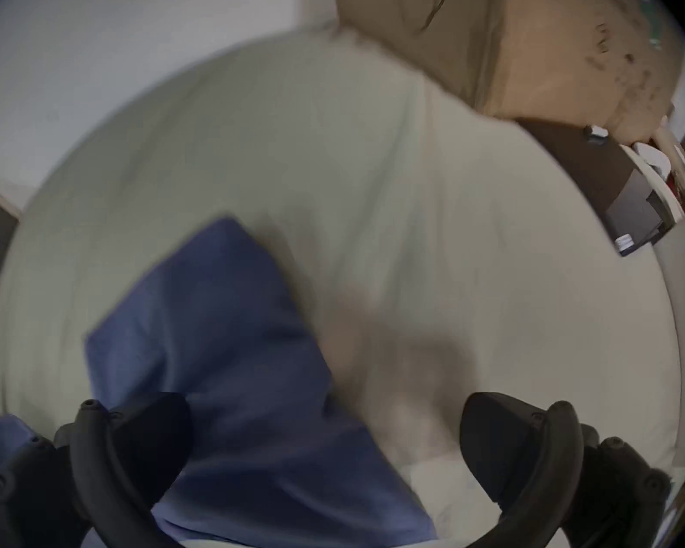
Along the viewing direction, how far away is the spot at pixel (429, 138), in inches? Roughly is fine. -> 6 in
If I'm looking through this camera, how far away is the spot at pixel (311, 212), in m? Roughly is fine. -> 0.13 m
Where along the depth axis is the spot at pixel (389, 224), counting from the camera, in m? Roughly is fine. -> 0.12 m
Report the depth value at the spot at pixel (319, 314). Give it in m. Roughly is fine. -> 0.11 m
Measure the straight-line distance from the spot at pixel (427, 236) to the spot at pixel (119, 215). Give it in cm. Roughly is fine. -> 25 cm
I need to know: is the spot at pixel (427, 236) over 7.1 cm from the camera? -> yes
